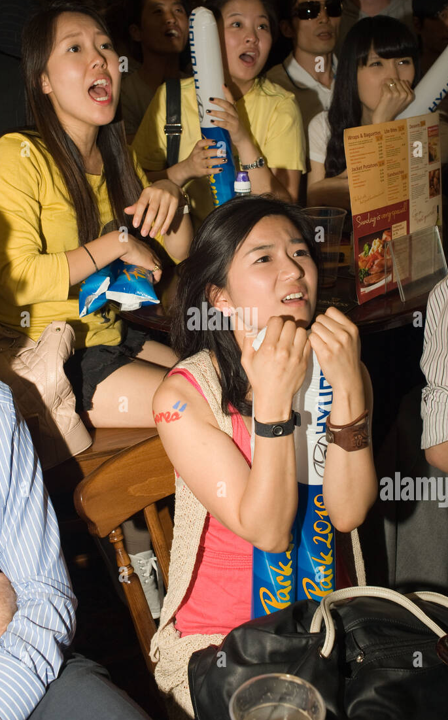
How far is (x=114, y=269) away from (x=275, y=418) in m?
0.97

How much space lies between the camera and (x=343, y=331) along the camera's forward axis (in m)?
1.36

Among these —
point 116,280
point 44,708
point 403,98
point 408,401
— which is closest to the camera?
point 44,708

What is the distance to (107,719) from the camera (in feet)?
3.89

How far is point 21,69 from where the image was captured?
7.62ft

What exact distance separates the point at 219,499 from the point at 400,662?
1.36ft

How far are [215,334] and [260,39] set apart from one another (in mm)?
1597

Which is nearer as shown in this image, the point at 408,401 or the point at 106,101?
the point at 408,401

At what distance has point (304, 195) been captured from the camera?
3.26 meters

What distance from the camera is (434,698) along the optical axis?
1102 mm

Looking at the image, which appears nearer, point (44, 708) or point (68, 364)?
point (44, 708)

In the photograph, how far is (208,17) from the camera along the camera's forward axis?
7.33 ft

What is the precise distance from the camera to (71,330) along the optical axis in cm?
200

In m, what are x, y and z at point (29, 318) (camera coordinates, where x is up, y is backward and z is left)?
(0.12, -2.14, 0.55)

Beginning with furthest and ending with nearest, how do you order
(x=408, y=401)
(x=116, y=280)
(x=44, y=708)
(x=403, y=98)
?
1. (x=403, y=98)
2. (x=116, y=280)
3. (x=408, y=401)
4. (x=44, y=708)

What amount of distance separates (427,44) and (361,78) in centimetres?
128

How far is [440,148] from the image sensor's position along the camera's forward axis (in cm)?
256

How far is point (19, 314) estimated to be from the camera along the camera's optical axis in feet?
6.95

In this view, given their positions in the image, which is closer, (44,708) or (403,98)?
(44,708)

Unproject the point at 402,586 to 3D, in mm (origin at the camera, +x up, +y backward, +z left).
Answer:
(-540, -1819, -426)

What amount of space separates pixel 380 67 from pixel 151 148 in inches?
34.3

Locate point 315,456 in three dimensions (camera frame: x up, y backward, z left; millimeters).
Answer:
(-182, -1438, -173)

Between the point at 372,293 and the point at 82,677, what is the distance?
4.25ft
